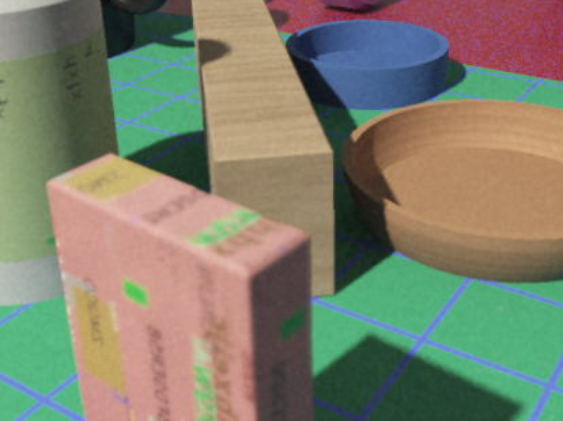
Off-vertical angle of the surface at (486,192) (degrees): 90
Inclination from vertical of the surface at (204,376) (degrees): 0
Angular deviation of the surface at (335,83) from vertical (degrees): 1
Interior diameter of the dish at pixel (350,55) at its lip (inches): 2.8
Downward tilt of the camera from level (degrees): 30
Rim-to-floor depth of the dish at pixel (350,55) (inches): 0.6
